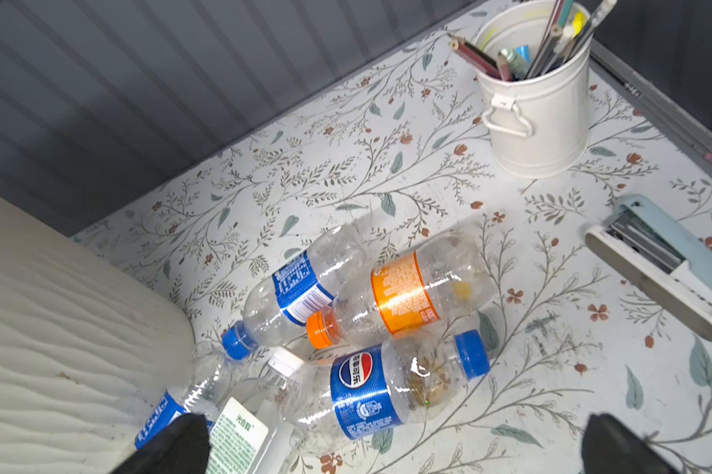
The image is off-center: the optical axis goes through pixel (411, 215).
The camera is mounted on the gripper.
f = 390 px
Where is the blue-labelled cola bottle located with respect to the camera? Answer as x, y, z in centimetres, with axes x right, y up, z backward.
(-0.9, -11.5, -26.7)

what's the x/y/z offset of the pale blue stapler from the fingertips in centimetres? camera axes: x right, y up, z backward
(19.4, 2.0, -17.6)

